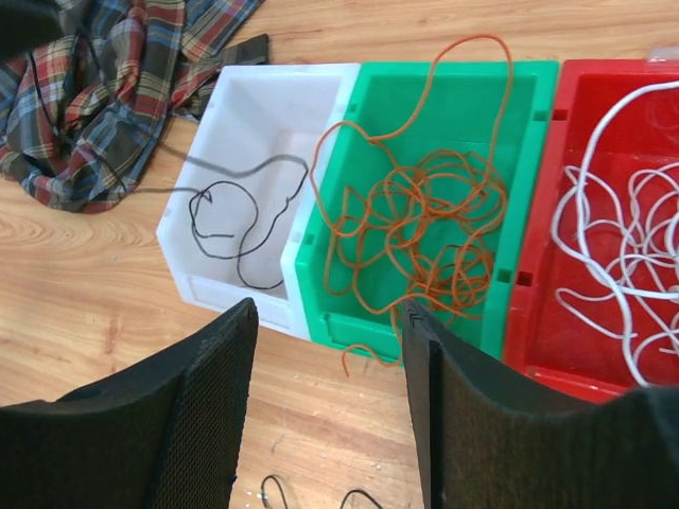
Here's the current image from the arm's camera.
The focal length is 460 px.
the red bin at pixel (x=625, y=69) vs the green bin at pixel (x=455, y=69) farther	The green bin
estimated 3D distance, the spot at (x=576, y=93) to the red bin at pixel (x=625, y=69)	24 mm
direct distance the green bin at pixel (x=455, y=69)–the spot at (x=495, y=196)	89 mm
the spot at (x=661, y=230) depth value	258 mm
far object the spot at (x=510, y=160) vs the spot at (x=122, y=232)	The spot at (x=122, y=232)
